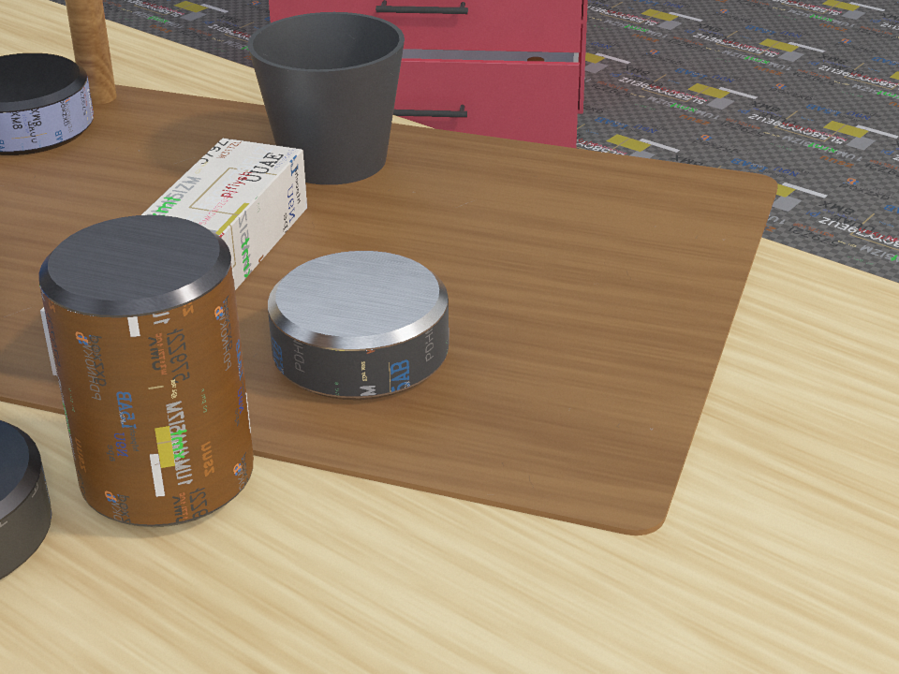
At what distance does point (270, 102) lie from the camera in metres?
0.830

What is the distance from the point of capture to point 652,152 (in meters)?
2.481

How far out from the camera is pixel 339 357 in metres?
0.654

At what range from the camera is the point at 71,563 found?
586mm

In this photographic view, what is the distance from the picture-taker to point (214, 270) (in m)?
0.558

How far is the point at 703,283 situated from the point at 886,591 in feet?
0.754

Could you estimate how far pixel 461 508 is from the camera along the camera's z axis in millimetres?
611

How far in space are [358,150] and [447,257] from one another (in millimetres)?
103

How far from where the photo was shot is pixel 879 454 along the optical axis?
63.8 centimetres

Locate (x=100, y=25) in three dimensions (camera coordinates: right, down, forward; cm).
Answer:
(-22.2, -19.8, 92.6)

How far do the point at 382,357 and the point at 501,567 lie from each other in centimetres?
12.3

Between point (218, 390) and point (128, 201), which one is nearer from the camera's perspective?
point (218, 390)

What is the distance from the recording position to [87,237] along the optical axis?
1.898 feet

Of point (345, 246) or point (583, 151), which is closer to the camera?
point (345, 246)

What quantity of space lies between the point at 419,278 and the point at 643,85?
2.101 meters

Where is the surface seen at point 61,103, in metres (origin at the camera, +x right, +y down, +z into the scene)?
(-0.235, -0.142, 0.883)

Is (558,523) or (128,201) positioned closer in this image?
(558,523)
